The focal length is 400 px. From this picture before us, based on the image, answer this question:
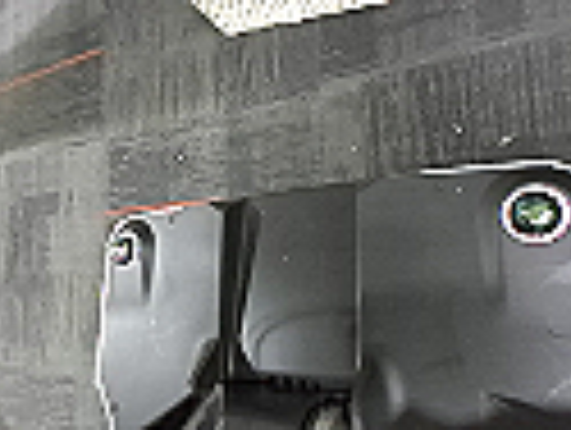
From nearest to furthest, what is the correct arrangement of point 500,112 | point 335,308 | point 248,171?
point 335,308 → point 500,112 → point 248,171

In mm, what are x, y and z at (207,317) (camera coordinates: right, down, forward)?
(-106, 140, 540)

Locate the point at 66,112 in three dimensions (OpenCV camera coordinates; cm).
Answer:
(-62.3, -29.2, 112.5)

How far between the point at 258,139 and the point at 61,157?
644 mm

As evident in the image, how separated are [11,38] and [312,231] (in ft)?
4.35

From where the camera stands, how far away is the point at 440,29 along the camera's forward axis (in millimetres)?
685

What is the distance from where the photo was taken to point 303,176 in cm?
78.8

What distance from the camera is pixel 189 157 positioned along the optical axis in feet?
3.01

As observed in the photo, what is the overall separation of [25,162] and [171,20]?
0.65m

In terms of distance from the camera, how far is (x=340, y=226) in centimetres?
49.9

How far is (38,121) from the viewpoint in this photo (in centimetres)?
118.2

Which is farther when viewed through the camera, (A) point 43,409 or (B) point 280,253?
(A) point 43,409

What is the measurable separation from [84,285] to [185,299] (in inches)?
24.95

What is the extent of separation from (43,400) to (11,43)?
110.2cm

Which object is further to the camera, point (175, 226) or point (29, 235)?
point (29, 235)

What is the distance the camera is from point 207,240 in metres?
0.55

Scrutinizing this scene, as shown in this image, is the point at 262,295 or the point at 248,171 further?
the point at 248,171

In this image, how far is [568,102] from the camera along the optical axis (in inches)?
23.41

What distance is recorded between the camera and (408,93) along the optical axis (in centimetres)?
70.4

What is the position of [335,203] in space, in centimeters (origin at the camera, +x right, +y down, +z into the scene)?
(6.3, -1.4, 50.5)

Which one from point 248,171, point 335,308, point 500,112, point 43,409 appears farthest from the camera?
point 43,409

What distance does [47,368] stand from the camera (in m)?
1.09

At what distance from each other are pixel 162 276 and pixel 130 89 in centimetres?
64.0
